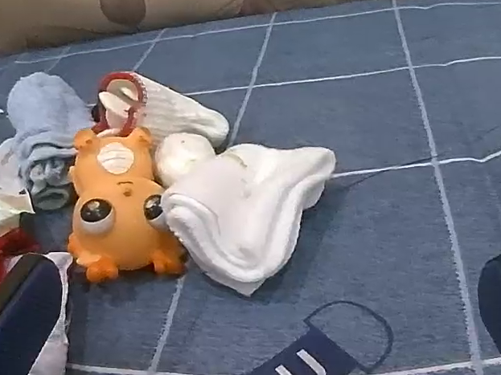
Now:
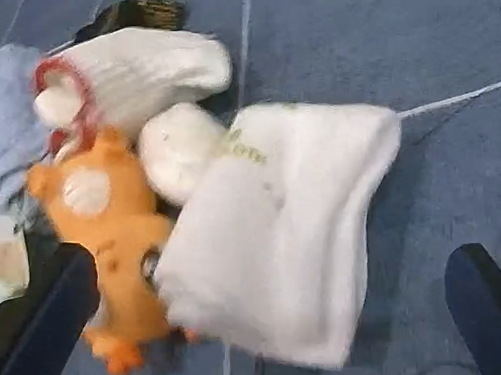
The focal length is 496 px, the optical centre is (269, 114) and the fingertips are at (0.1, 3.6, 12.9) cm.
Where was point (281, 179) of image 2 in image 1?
[253, 179]
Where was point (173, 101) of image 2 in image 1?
[187, 132]
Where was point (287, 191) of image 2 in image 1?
[255, 186]
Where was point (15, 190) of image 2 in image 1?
[44, 155]
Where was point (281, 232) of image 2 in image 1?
[245, 205]
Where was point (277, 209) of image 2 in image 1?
[245, 196]
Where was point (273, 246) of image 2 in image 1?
[239, 210]
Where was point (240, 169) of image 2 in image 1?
[231, 162]
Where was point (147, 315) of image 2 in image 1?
[135, 236]
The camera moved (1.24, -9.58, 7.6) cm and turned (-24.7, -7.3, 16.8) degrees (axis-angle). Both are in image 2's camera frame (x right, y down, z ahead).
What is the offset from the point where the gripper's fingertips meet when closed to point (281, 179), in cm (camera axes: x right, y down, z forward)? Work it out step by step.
In image 1: (253, 179)
Lens distortion: small
With the camera's turn undone = (253, 179) rotated by (24.7, 7.3, -16.8) degrees = (305, -45)
Parallax in y = -45 - 179 = -224 px
Pixels from centre = -45 - 114 = -159 px
Depth = (focal length · move down - pixels from centre · move ahead) / parallax = (496 · (-9.58) - (-159) · 7.6) / (-224) = (-4751.68 - (-1208.4)) / (-224) = -3543.28 / (-224) = 15.8 cm
Right of the camera = (x - centre x) · depth / focal length = (281 - 269) · 15.8 / 496 = 0.4 cm
Down from the camera = (y - centre y) · depth / focal length = (179 - 114) · 15.8 / 496 = 2.1 cm
From the fingertips = (right, down, depth) - fingertips = (0.4, 2.1, 15.8) - (0.1, 3.6, 12.9) = (0.3, -1.5, 2.9) cm
Between the fingers? no
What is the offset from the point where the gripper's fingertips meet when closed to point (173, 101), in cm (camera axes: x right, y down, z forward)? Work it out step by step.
In image 1: (187, 132)
Lens distortion: small
With the camera's turn undone = (187, 132) rotated by (24.7, 7.3, -16.8) degrees = (224, -73)
Parallax in y = -73 - 101 = -174 px
Pixels from centre = -73 - 114 = -187 px
Depth = (focal length · move down - pixels from centre · move ahead) / parallax = (496 · (-9.58) - (-187) · 7.6) / (-174) = (-4751.68 - (-1421.2)) / (-174) = -3330.48 / (-174) = 19.1 cm
Right of the camera = (x - centre x) · depth / focal length = (173 - 269) · 19.1 / 496 = -3.7 cm
Down from the camera = (y - centre y) · depth / focal length = (101 - 114) · 19.1 / 496 = -0.5 cm
From the fingertips = (right, down, depth) - fingertips = (-3.7, -0.5, 19.1) - (0.1, 3.6, 12.9) = (-3.8, -4.1, 6.2) cm
Between the fingers? no
